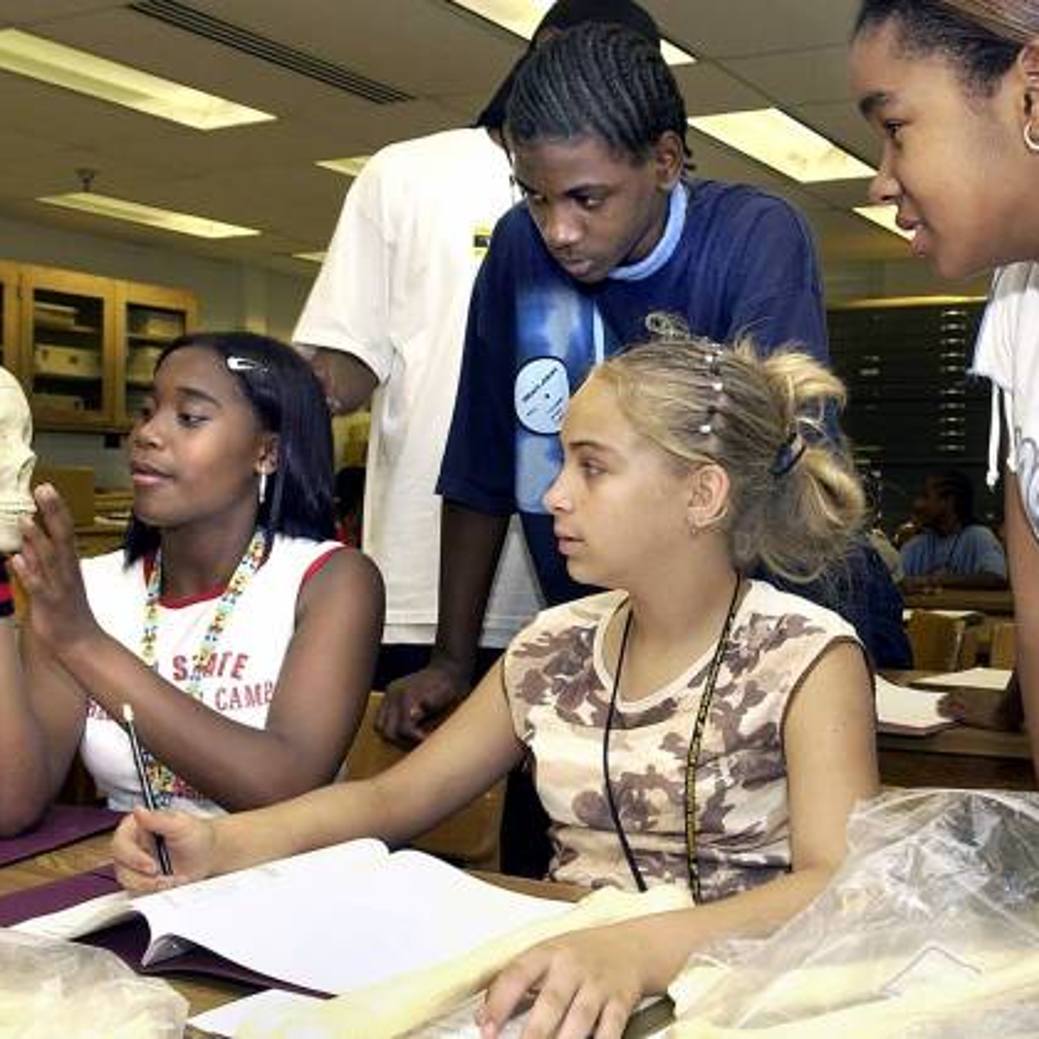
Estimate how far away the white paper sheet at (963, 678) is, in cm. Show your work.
Edge pixels: (915, 678), (1009, 681)
Physical span ~ 16.1 cm
Span in the image = sqrt((1009 - 915)**2 + (681 - 678)**2) = 94 px
Focal length ~ 1480 px
Depth = focal length * physical span / span in the image = 1480 * 16.1 / 94 = 253.5 cm
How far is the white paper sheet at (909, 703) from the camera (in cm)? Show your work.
Edge pixels: (876, 720), (953, 720)
Physical span ~ 11.1 cm
Span in the image = 953 - 876 = 77 px
Depth = focal length * physical span / span in the image = 1480 * 11.1 / 77 = 213.4 cm
